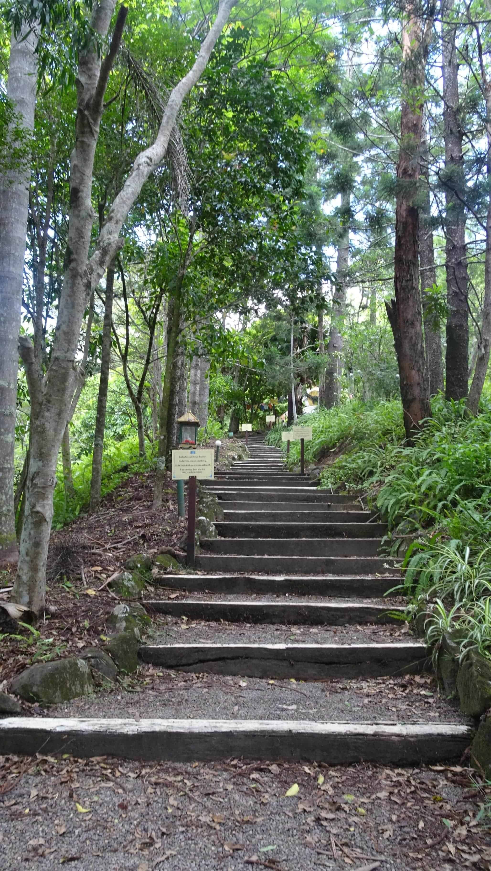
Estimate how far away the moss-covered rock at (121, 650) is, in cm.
315.8
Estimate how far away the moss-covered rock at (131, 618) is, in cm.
343.9
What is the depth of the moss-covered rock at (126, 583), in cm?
389.8
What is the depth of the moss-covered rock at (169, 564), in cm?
460.9
